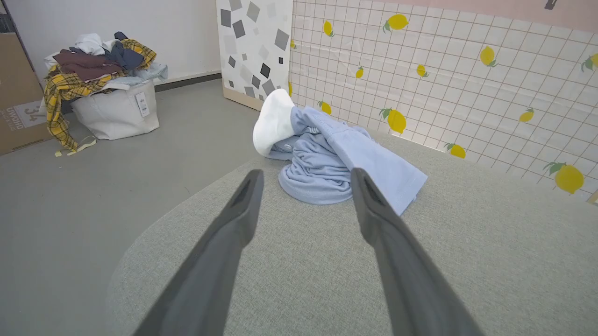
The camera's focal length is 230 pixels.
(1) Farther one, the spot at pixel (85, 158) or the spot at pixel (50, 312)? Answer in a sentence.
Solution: Of the spot at pixel (85, 158) and the spot at pixel (50, 312), the one with the larger depth is the spot at pixel (85, 158).
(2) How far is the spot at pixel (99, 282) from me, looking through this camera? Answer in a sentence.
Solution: The distance from the camera to the spot at pixel (99, 282) comes out to 22 inches.
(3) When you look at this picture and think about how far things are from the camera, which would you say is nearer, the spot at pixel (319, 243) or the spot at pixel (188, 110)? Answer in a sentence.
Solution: In the comparison between the spot at pixel (319, 243) and the spot at pixel (188, 110), the closer to the camera is the spot at pixel (319, 243).
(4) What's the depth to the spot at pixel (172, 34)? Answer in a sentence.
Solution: The spot at pixel (172, 34) sits 62 inches from the camera.
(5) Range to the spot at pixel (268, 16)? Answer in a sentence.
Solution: The spot at pixel (268, 16) appears at a camera distance of 44 inches.
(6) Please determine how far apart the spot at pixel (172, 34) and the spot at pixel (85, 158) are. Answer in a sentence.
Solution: The direct distance between the spot at pixel (172, 34) and the spot at pixel (85, 158) works out to 42 inches.
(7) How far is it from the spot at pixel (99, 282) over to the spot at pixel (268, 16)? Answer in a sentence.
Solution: A string stretched from the spot at pixel (99, 282) to the spot at pixel (268, 16) would measure 48 inches.
